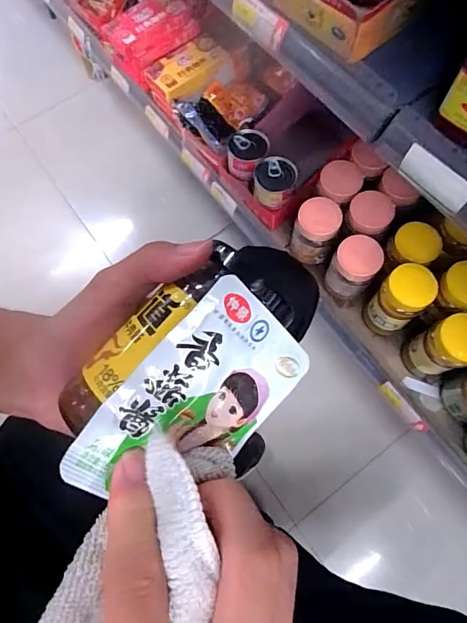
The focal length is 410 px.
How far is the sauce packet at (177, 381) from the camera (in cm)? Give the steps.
Opposite edges: (270, 311), (97, 497)
Physical size ≈ 10.6 cm
Size in pixels = sqrt((270 - 97)^2 + (497 - 311)^2) = 254 px
Depth = focal length * physical size / size in pixels = 410 * 10.6 / 254 = 17.1 cm
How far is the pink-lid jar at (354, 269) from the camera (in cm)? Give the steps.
Opposite edges: (373, 238), (330, 294)
Physical size ≈ 11.6 cm
Size in pixels = sqrt((373 - 330)^2 + (294 - 238)^2) = 71 px
Depth = focal length * physical size / size in pixels = 410 * 11.6 / 71 = 67.0 cm
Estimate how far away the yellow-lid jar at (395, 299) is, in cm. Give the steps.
Opposite edges: (369, 329), (429, 269)
Physical size ≈ 12.9 cm
Size in pixels = sqrt((429 - 369)^2 + (329 - 269)^2) = 85 px
Depth = focal length * physical size / size in pixels = 410 * 12.9 / 85 = 62.2 cm
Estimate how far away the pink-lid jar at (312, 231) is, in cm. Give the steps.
Opposite edges: (328, 198), (300, 262)
Physical size ≈ 11.8 cm
Size in pixels = sqrt((328 - 300)^2 + (262 - 198)^2) = 70 px
Depth = focal length * physical size / size in pixels = 410 * 11.8 / 70 = 69.1 cm
